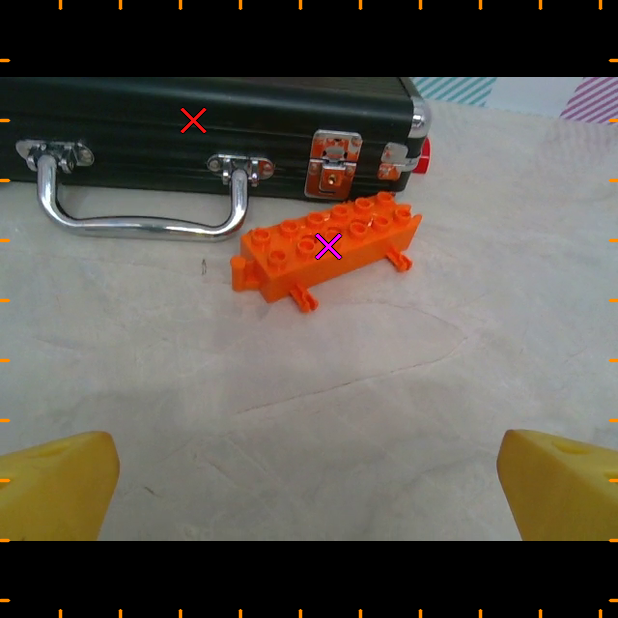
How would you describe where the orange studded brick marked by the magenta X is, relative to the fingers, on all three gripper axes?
right 1.2 centimetres; up 1.7 centimetres; forward 11.8 centimetres

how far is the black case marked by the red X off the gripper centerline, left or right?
left 5.7 centimetres

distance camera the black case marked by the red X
~19.2 centimetres

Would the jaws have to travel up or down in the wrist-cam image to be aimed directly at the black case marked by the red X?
up

